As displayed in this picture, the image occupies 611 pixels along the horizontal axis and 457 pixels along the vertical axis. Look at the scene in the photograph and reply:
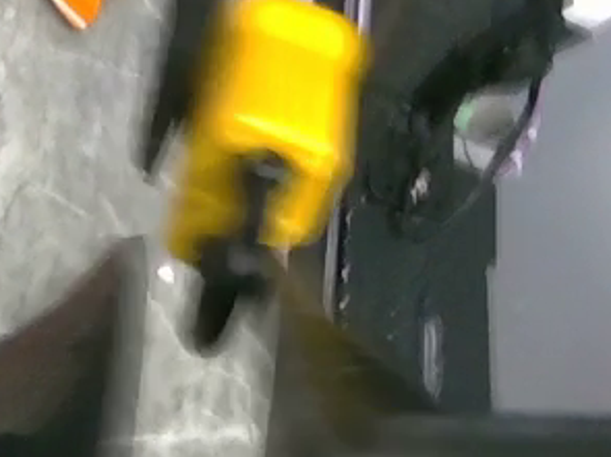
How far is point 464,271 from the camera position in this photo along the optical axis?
0.557 metres

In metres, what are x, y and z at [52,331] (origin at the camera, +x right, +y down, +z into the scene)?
(-0.031, 0.013, 0.099)

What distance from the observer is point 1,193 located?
1.328 ft

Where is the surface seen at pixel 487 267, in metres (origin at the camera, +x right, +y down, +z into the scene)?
(0.123, 0.026, 0.569)

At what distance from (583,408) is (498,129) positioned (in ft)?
0.655

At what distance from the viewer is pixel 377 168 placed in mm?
541

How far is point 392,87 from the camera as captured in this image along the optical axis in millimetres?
148

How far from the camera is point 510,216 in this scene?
0.601m

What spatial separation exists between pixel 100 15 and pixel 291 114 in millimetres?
374

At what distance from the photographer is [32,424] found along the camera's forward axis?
0.070 meters

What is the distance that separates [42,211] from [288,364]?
35.0 cm

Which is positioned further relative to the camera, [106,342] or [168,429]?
[168,429]

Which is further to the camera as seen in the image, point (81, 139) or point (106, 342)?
point (81, 139)

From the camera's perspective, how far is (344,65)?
0.145 metres

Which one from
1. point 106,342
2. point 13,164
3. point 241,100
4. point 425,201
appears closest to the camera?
point 106,342

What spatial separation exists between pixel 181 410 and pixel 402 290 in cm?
17.0

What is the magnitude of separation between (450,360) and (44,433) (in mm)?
470

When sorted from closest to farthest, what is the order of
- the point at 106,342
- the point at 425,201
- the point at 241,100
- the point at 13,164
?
the point at 106,342 < the point at 241,100 < the point at 13,164 < the point at 425,201

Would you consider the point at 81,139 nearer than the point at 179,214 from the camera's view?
No

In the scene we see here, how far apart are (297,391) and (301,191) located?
0.057 metres

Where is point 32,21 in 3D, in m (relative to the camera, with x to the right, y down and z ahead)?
(-0.157, -0.119, 0.445)

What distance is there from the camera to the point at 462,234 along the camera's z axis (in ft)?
1.861

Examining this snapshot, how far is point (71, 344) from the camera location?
0.095m
